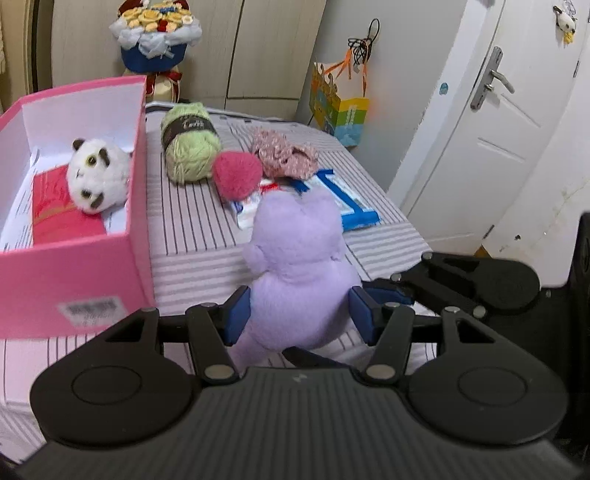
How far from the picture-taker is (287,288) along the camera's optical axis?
147 mm

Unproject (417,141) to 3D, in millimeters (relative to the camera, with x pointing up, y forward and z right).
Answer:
(239, 691, 334)

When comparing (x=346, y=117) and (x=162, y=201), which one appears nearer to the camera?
(x=162, y=201)

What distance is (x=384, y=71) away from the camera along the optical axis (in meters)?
0.724

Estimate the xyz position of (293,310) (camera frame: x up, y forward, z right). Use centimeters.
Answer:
(-4.5, 14.5, -0.2)

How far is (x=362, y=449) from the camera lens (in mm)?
36

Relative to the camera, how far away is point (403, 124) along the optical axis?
704 millimetres

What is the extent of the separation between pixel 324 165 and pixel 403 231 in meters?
0.172

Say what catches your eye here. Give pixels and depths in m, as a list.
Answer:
- pink pompom (236,177): 0.285 m
- purple plush toy (295,266): 0.147 m
- striped bed (192,229): 0.278 m
- white panda plush (98,177): 0.206 m
- pink box (74,288): 0.121 m
- green yarn ball (190,146): 0.288 m

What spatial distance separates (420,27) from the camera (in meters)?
0.561

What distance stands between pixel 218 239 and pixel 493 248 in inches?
63.98

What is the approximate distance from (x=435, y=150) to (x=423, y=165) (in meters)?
0.061

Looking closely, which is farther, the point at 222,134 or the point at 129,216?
the point at 222,134

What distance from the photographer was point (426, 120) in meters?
0.645

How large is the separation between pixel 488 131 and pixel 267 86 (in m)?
0.882

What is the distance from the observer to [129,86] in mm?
276

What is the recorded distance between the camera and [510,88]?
1.835ft

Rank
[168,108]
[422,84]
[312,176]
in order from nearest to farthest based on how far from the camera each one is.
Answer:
[312,176], [168,108], [422,84]
